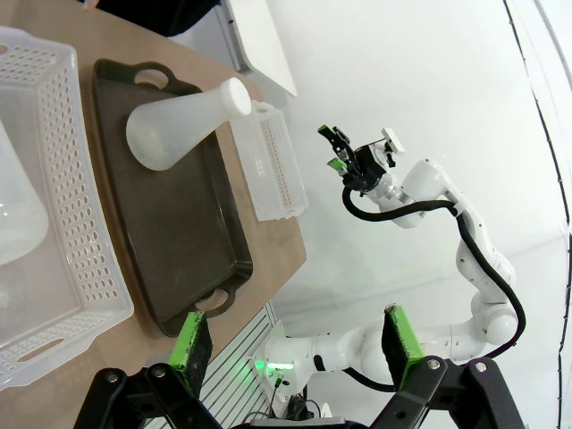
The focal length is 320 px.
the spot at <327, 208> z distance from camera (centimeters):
181
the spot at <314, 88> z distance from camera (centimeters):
161
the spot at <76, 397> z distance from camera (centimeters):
25
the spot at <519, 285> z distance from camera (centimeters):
171
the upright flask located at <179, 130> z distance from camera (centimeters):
40
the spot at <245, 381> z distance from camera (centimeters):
81
